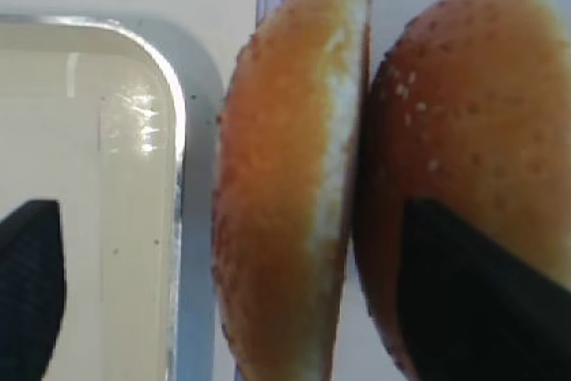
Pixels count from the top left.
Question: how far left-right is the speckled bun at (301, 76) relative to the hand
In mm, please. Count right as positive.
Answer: 12

